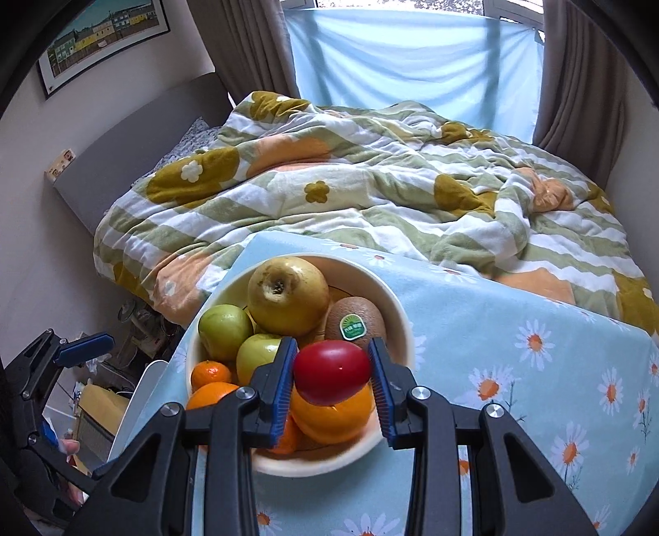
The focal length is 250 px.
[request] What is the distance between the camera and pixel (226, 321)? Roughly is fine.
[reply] around 198 mm
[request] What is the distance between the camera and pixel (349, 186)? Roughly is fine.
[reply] around 603 mm
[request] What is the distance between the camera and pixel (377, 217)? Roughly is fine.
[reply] around 558 mm
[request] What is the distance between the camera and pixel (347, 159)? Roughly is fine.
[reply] around 714 mm
